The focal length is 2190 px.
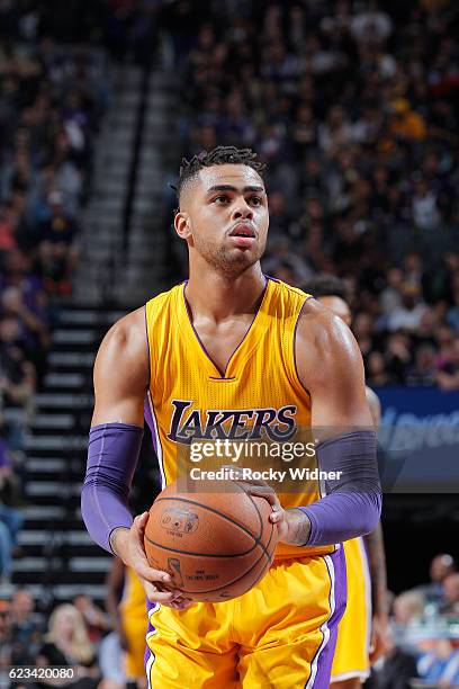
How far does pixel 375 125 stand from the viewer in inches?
961

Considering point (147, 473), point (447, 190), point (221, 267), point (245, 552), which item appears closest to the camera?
point (245, 552)

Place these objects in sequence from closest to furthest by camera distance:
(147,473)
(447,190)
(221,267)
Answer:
(221,267) → (147,473) → (447,190)

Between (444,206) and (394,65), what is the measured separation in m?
3.66

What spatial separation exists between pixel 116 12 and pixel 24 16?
120 cm

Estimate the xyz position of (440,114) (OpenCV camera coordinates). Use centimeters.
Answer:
(243, -265, 2524)

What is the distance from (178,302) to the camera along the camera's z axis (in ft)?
23.3

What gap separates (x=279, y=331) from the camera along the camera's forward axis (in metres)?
6.77

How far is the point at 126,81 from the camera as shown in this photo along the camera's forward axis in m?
27.8

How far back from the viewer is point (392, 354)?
1897cm

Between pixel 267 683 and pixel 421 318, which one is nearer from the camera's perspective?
pixel 267 683

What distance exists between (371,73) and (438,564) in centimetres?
963

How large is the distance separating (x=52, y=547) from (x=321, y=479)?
1144 centimetres

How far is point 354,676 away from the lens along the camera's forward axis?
853 centimetres

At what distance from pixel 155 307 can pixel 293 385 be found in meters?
0.65

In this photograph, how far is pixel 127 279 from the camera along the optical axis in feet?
76.5

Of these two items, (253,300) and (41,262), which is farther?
(41,262)

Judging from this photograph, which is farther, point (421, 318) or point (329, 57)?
point (329, 57)

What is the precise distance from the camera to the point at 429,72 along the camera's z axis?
26345 millimetres

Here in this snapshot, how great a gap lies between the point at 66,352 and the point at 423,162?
448 cm

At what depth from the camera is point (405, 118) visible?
24820 mm

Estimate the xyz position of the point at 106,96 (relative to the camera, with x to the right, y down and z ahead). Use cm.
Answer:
(-150, -302, 2668)

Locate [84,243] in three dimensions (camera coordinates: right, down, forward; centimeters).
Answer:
(-159, -111, 2408)
